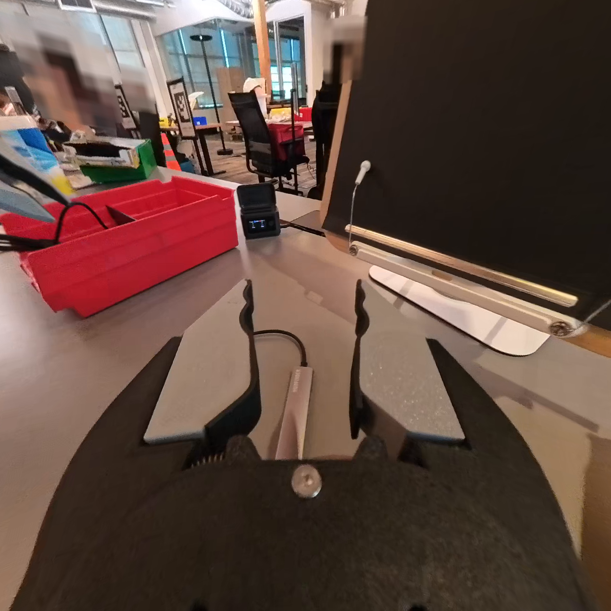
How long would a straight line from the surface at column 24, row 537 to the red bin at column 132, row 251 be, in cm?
About 29.5 centimetres

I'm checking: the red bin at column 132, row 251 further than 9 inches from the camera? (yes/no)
Yes

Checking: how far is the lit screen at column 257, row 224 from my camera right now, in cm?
About 50.6 centimetres

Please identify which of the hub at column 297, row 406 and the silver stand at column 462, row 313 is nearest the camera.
The hub

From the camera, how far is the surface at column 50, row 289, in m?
About 0.301 metres

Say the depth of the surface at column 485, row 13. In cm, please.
About 19.2 centimetres

